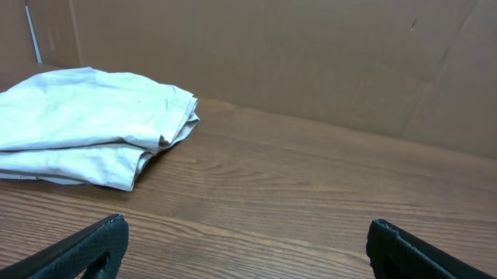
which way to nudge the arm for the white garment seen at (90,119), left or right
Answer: left
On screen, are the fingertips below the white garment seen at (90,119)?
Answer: yes
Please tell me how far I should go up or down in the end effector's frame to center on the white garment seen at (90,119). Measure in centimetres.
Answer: down 5.9 centimetres
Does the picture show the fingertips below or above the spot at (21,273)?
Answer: above
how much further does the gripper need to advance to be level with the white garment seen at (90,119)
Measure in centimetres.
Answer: 26.3 centimetres
